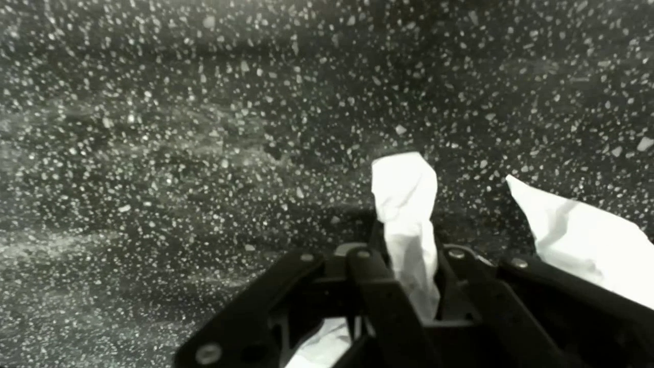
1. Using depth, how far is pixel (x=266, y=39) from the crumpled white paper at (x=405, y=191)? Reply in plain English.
That's roughly 8.0 cm.
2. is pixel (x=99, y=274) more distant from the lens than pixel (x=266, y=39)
Yes.
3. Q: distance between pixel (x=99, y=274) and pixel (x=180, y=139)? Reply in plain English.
Just about 10.2 cm.
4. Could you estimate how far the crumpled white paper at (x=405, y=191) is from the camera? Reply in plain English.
Close to 15.2 cm.
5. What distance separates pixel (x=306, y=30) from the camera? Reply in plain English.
Maybe 13.7 cm.
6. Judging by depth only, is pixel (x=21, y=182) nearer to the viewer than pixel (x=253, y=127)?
No.
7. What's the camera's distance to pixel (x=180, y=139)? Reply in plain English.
About 16.4 cm from the camera.
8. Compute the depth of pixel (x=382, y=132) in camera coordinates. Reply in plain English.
Estimated at 15.2 cm.
